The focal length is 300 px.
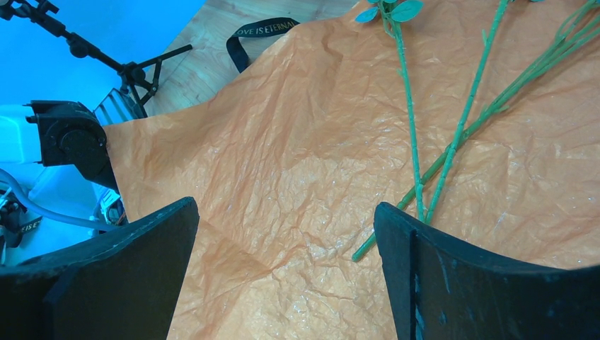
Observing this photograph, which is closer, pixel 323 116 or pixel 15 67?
pixel 323 116

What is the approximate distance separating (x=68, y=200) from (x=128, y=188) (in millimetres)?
241

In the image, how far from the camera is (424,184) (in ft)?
0.834

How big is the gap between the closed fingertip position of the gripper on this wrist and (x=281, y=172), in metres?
0.184

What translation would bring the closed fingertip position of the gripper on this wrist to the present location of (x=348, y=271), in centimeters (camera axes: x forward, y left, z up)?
(10.9, -5.0, -7.0)

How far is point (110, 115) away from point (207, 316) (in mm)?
501

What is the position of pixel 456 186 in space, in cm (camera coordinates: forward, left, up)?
(24.4, -12.9, -1.5)

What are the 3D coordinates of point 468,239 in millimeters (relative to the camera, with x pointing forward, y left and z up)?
(225, -128, -53)

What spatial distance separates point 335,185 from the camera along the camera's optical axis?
0.297 m

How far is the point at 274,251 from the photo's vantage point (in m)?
0.300

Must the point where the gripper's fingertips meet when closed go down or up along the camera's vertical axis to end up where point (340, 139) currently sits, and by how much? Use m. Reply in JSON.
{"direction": "up", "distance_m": 0.048}

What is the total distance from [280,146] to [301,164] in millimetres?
38

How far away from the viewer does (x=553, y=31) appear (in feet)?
0.845

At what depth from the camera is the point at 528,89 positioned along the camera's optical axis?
0.247 meters

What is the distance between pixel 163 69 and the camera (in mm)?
592

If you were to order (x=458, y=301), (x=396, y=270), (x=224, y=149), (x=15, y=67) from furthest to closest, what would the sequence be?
(x=15, y=67), (x=224, y=149), (x=396, y=270), (x=458, y=301)

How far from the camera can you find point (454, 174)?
248mm

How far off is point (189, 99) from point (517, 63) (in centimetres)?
43.9

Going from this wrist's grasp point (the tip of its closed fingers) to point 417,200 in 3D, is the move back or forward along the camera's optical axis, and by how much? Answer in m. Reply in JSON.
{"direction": "forward", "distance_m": 0.096}

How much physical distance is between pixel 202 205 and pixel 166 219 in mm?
272

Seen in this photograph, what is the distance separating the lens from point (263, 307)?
0.278m

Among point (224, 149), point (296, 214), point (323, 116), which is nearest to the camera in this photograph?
point (296, 214)

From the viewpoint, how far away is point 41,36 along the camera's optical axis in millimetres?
553

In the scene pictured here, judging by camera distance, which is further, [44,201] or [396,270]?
[44,201]

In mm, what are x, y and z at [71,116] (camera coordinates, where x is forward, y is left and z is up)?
(358, 268, 62)

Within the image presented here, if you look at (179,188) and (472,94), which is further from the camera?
(179,188)

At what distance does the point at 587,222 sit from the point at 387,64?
0.719 ft
